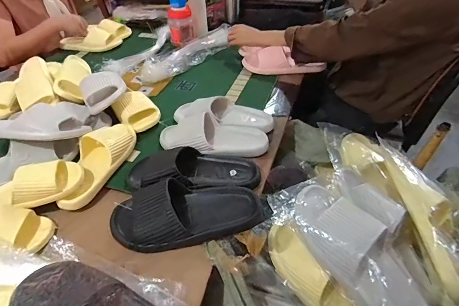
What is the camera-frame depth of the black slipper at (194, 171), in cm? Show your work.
Edge pixels: (129, 172), (260, 171)
Actual size across the view ~ 26.9 cm
Size in the image = sqrt((260 - 129)**2 + (172 - 171)**2) = 131 px
Focal length ~ 320 px
Depth = focal length * actual size / size in the image = 320 * 26.9 / 131 = 65.7 cm
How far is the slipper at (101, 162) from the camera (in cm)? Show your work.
Edge pixels: (130, 125), (58, 208)
Actual size across the view ~ 24.7 cm
Size in the image = sqrt((130 - 58)**2 + (208 - 125)**2) = 110 px
Depth = focal length * actual size / size in the image = 320 * 24.7 / 110 = 71.9 cm
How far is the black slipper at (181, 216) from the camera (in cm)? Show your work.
Edge pixels: (110, 229), (262, 199)
Actual size across the view ~ 28.8 cm
Size in the image = sqrt((262 - 110)**2 + (229 - 199)**2) = 155 px
Depth = focal length * actual size / size in the image = 320 * 28.8 / 155 = 59.5 cm
